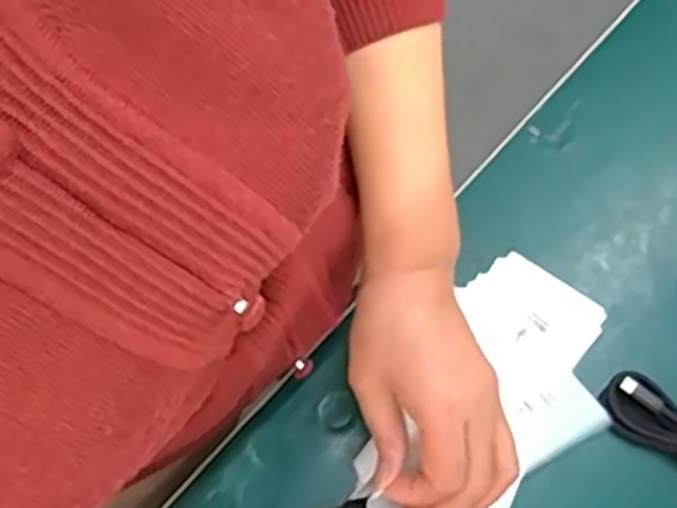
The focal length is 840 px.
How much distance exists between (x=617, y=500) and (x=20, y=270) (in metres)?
0.407

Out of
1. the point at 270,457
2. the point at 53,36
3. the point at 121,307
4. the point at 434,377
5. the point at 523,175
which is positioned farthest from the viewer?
the point at 523,175

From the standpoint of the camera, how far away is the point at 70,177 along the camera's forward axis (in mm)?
204

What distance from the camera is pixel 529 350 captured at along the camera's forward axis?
51.5cm

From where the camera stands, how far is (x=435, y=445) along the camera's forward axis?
0.399 meters

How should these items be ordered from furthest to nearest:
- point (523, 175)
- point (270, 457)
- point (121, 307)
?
1. point (523, 175)
2. point (270, 457)
3. point (121, 307)

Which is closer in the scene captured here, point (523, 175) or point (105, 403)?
point (105, 403)

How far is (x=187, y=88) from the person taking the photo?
0.709ft

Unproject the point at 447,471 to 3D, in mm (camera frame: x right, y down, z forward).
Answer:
(53, 105, 402)

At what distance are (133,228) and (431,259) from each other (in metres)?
0.233

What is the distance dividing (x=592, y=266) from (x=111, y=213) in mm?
395

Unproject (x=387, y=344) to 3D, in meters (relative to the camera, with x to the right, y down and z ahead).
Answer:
(0.024, 0.044, 0.404)

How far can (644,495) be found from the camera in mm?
500

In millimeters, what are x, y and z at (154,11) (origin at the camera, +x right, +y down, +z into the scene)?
(-44, -58, 203)

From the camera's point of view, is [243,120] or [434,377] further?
[434,377]

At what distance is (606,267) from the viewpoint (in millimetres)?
540

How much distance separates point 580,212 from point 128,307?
1.302 feet

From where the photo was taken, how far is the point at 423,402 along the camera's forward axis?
1.298 feet

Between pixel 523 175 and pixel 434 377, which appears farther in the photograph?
pixel 523 175

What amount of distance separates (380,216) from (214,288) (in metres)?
0.185

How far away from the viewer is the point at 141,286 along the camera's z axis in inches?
8.95

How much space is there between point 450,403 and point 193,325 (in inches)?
7.20

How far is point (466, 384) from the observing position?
0.399 metres
